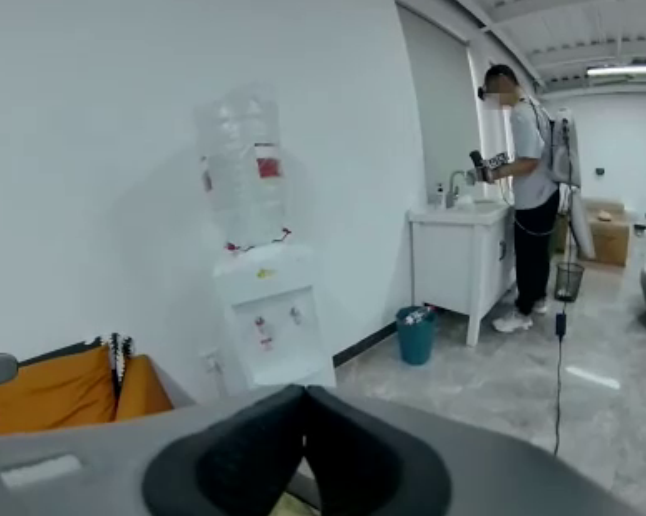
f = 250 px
Of the spot at pixel column 490, row 313 and the spot at pixel column 333, row 323, the one farther from the camera is the spot at pixel column 490, row 313.
The spot at pixel column 397, row 400 lies at a distance from the spot at pixel column 447, row 433 of about 1263 millimeters.
Comparing the spot at pixel column 255, row 235 and the spot at pixel column 447, row 433, the smaller distance from the camera belongs to the spot at pixel column 447, row 433.
The 3D distance between the spot at pixel column 247, row 39 and the spot at pixel column 333, row 323 comes to 1436 millimeters.
Of the spot at pixel column 247, row 39 and the spot at pixel column 413, row 330, the one in front from the camera's view is the spot at pixel column 247, row 39.
The distance from the camera to the spot at pixel column 397, row 400 is 1105 millimeters.
